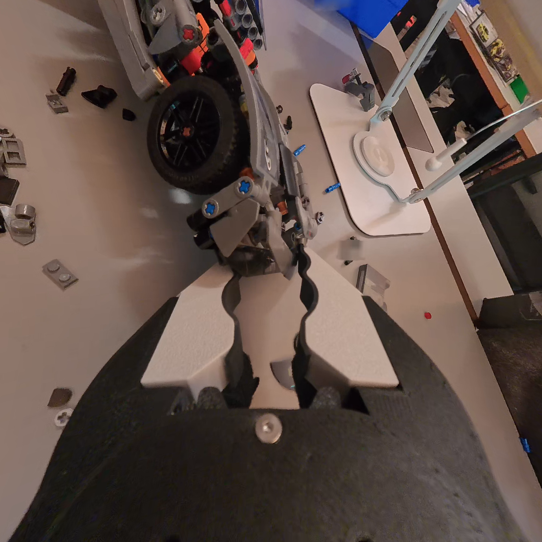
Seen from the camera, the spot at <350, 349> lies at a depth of 7 centimetres.
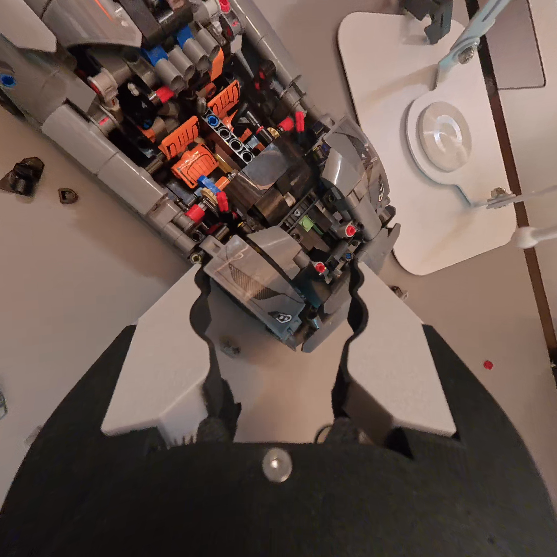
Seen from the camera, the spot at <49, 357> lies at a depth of 14 centimetres.
